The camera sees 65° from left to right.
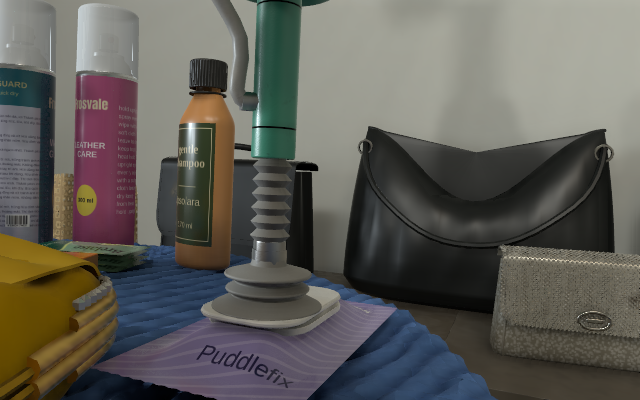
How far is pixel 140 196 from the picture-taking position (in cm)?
113.5

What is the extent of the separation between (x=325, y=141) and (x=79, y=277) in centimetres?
80.9

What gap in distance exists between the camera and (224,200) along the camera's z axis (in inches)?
15.50

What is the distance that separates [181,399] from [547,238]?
631 millimetres

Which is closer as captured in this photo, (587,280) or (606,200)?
(587,280)

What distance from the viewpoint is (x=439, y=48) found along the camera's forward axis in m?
0.884

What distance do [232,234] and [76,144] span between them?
371 mm

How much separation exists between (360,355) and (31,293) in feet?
0.459

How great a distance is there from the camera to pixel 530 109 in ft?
2.733

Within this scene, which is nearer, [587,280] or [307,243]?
[587,280]

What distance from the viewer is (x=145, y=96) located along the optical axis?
112.1cm

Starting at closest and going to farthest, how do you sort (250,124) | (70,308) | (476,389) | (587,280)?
(70,308) < (476,389) < (587,280) < (250,124)

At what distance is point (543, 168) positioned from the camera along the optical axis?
73.4cm

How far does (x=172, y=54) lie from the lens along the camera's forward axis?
109.1cm

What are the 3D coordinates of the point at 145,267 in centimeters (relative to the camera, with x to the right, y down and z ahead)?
(-14.0, 5.4, 40.2)

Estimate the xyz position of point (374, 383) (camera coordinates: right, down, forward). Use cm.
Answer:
(2.1, 7.2, 19.6)

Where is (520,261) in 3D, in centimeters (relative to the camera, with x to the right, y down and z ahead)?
(21.4, 6.5, 53.6)

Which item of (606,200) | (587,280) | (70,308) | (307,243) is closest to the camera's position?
(70,308)

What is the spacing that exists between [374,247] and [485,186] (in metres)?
0.196

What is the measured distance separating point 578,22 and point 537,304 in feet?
1.686

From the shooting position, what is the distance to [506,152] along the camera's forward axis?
2.533ft

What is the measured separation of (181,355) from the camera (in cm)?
17.8

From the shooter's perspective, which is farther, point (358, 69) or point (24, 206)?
point (358, 69)
